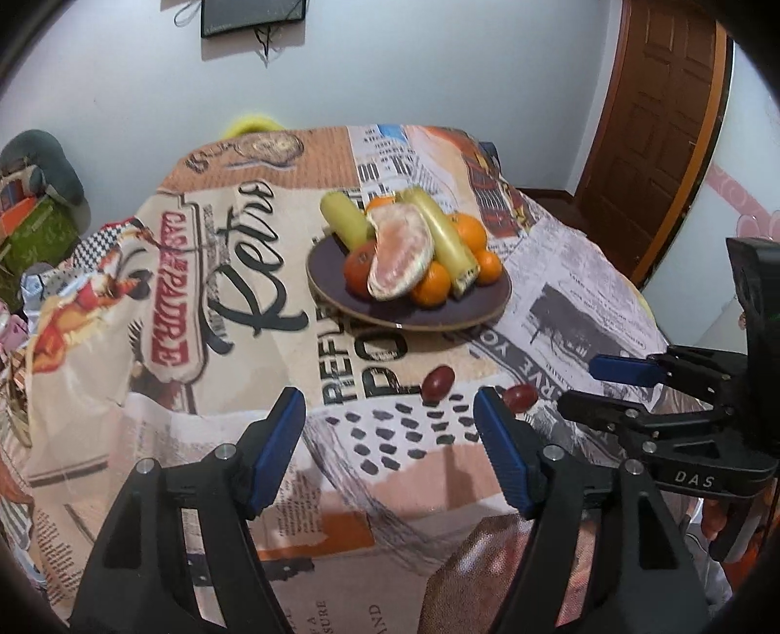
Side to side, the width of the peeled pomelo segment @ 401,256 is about 0.04 metres.
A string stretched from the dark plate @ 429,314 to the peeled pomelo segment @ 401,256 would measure 0.06 metres.
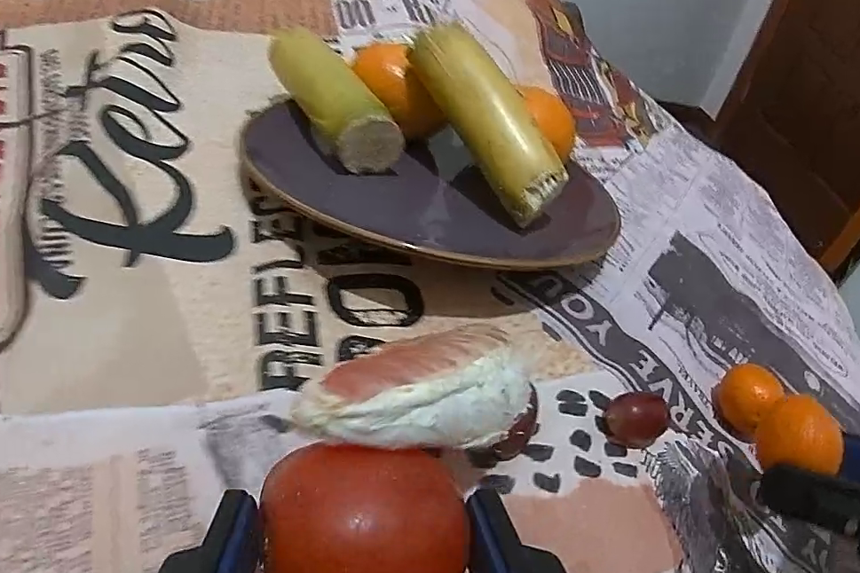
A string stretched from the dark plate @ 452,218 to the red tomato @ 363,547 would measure 0.18 metres.
